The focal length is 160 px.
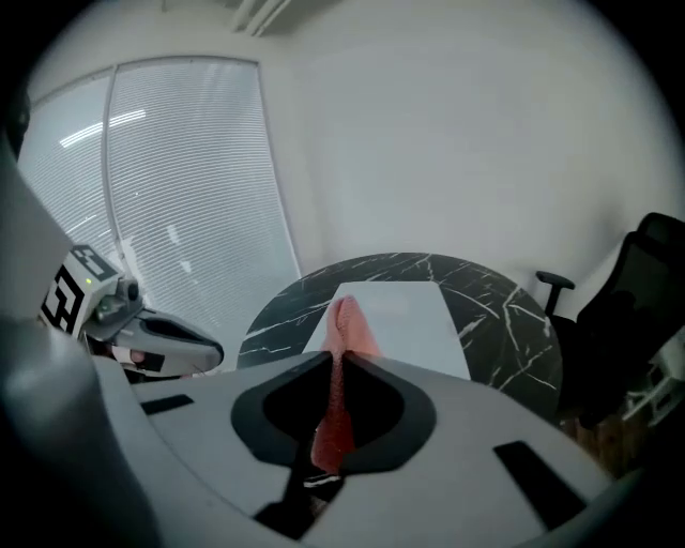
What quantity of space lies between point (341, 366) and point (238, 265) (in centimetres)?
113.6

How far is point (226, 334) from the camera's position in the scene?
3.117 feet

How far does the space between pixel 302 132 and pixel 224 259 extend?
45.26 inches

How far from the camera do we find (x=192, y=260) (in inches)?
29.92

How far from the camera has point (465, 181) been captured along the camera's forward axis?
24.16 inches

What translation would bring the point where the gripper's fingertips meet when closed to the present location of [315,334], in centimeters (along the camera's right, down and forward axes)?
(-4.0, 5.9, 17.0)

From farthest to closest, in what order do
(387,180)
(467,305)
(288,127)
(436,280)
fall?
1. (288,127)
2. (387,180)
3. (436,280)
4. (467,305)

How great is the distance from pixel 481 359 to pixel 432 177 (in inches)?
33.40

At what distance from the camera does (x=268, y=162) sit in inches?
39.61

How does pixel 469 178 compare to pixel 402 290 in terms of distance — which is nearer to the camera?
pixel 402 290

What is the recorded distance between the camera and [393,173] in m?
0.831

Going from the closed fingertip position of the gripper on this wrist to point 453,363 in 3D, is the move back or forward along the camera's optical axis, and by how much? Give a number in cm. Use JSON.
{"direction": "forward", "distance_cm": 6.9}

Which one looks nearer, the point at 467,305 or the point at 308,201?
the point at 467,305

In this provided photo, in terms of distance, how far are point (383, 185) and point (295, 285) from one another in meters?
0.779

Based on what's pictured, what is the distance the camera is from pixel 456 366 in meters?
0.171

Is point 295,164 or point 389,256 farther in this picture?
point 295,164

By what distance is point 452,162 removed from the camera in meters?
0.611

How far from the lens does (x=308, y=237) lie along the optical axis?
1368 mm

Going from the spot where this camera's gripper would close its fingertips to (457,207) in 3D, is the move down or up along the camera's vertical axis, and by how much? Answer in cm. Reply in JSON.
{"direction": "up", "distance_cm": 38.8}

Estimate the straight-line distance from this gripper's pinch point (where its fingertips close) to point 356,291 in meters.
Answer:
0.280

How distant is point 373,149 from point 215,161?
99.2 cm

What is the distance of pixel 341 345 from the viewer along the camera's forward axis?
4.31 inches

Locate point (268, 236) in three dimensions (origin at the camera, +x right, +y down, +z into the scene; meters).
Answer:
(-0.545, -0.270, 1.128)

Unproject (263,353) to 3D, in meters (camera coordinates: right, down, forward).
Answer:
(-0.175, 0.185, 0.323)

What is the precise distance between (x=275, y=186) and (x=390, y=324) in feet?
4.121

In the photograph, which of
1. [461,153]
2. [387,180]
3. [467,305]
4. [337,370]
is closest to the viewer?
[337,370]

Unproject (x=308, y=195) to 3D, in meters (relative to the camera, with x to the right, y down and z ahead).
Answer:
(-0.276, -0.654, 1.283)
